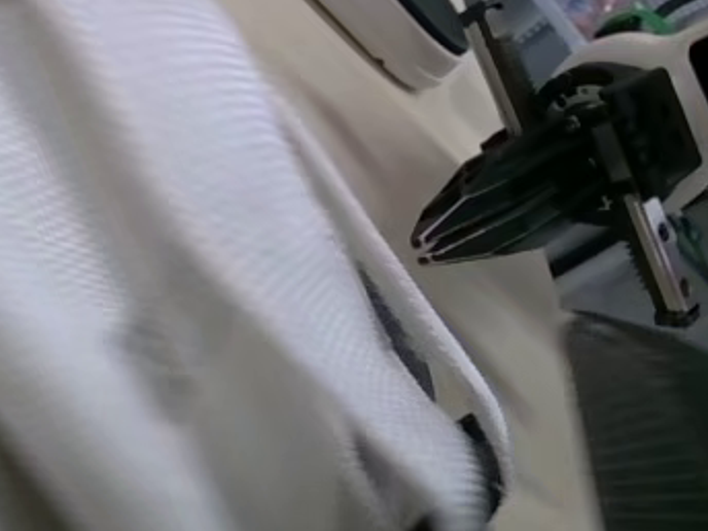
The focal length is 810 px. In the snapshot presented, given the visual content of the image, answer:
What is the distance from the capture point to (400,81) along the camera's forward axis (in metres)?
0.381

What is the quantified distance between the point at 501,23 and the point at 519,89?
0.077ft

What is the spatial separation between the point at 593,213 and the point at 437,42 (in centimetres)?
13.4

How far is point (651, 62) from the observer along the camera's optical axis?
0.262 meters

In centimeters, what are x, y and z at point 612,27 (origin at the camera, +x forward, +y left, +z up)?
(29.9, -9.3, 8.6)

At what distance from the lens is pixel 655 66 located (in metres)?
0.261

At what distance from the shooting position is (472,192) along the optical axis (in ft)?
0.793

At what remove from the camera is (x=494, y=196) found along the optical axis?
24.5cm

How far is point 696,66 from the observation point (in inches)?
9.89

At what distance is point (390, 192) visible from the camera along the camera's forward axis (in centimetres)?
29.5

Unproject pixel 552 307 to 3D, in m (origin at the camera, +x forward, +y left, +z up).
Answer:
(0.384, -0.092, -0.019)

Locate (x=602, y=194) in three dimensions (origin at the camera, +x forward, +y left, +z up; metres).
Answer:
(0.260, -0.078, 0.022)

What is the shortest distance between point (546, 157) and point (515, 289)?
11.2cm

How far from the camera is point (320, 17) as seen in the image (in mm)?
339

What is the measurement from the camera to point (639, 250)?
26.9 cm
